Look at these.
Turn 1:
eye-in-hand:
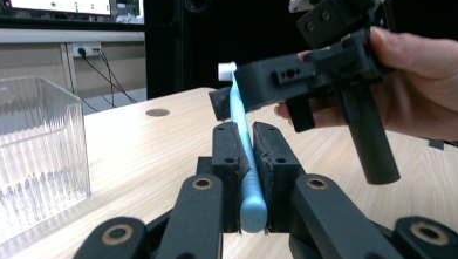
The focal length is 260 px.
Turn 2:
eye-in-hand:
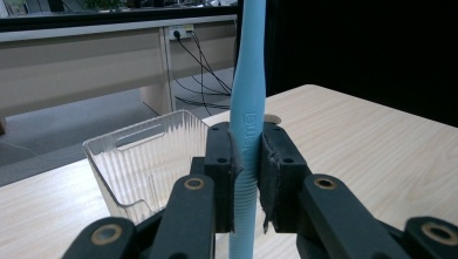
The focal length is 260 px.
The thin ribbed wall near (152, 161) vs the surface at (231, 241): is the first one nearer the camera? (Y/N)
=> N.
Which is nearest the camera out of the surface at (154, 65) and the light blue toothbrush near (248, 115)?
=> The light blue toothbrush near (248, 115), it seems.
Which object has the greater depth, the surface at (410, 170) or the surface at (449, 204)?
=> The surface at (410, 170) is the more distant one.
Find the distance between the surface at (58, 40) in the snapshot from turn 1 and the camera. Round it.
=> It's about 54 in away.
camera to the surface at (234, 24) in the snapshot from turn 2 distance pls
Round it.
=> About 71 in from the camera.
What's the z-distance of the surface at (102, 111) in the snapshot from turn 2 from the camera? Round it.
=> Approximately 83 in.
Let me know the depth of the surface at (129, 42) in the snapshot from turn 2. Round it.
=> 58 in or so.
